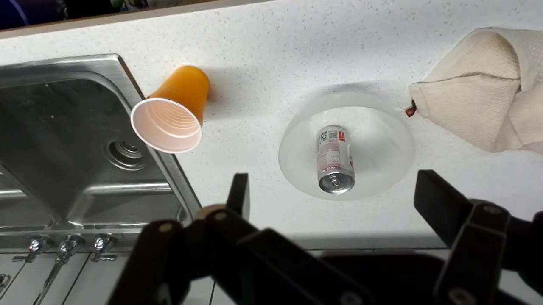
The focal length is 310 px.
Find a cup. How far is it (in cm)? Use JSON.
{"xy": [166, 115], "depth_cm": 44.5}
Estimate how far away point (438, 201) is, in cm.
13.9
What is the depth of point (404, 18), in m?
0.404
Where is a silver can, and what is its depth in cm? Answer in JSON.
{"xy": [334, 160], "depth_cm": 46.9}
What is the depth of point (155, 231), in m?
0.105
